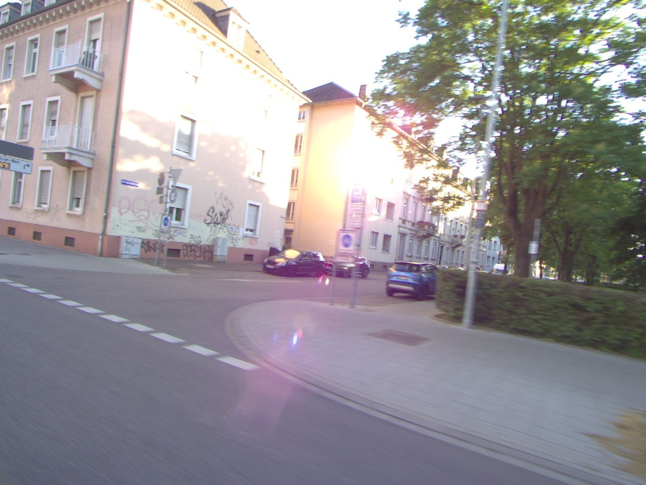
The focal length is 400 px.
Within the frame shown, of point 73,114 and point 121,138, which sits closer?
point 121,138

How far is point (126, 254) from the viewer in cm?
1755

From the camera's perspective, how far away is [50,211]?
19.9 m

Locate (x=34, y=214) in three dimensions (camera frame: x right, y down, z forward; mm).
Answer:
(-14669, -1345, 20663)

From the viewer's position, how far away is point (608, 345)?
27.3 ft

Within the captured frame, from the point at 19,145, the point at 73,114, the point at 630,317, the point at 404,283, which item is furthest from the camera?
the point at 19,145

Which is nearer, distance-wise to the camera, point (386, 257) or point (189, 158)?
point (189, 158)

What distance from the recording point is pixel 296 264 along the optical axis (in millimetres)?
21449

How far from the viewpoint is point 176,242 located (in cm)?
2020

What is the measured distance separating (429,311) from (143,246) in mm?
13397

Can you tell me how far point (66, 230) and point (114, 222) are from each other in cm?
350

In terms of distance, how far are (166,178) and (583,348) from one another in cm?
1787

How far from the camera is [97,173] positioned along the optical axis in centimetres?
1799

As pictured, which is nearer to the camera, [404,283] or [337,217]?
[404,283]

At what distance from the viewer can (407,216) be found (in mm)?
41371

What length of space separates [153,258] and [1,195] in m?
11.1

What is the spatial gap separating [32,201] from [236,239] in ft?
34.1

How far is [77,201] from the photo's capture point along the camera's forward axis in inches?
757

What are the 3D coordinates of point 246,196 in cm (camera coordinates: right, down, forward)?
(-460, -266, 2426)

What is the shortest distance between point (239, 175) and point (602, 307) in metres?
19.4

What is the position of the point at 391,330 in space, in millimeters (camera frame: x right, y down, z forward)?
(1440, 1798, 8379)

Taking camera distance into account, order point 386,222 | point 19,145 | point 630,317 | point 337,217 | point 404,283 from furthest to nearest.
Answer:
point 386,222, point 337,217, point 19,145, point 404,283, point 630,317

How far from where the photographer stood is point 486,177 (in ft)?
30.7
